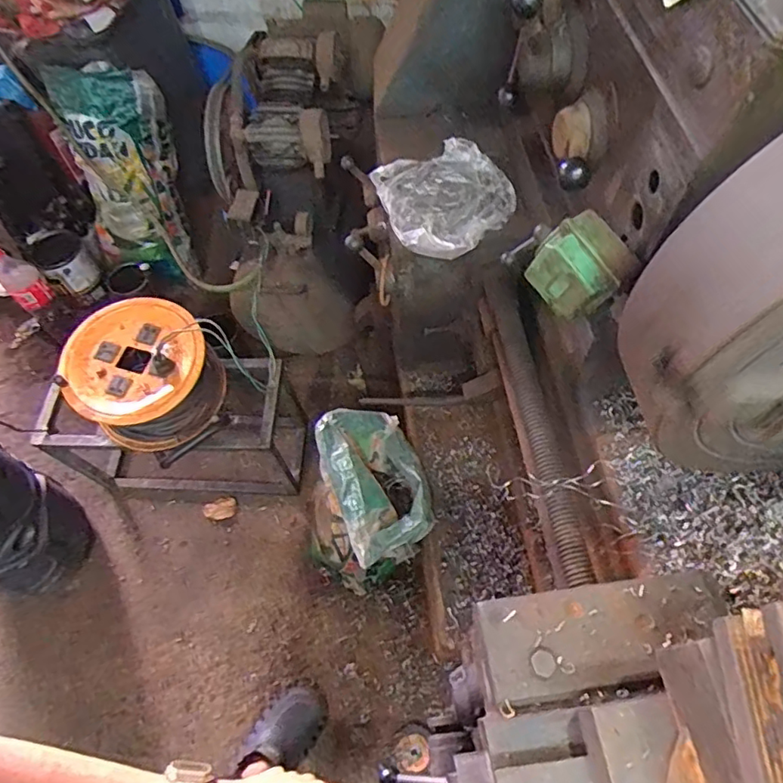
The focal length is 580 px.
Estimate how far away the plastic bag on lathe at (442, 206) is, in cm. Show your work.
Opposite edges: (391, 230), (509, 180)
Actual size ~ 20.5 cm
Apparent size = sqrt((509 - 391)**2 + (230 - 180)**2) = 128 px
Distance = focal length * actual size / apparent size = 580 * 20.5 / 128 = 92.9 cm
